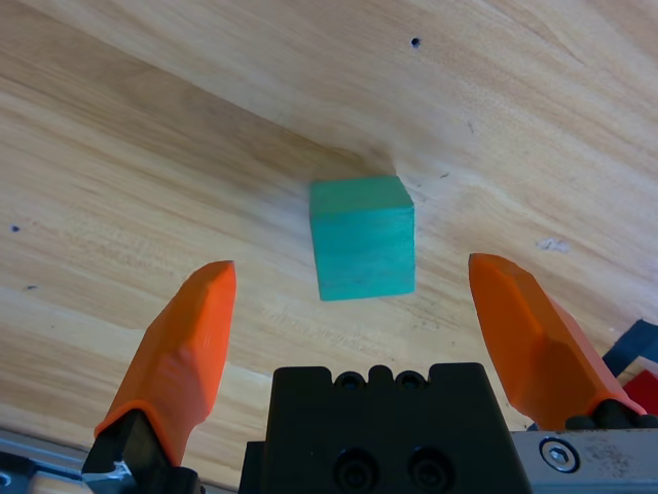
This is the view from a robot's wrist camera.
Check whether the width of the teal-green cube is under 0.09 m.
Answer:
yes
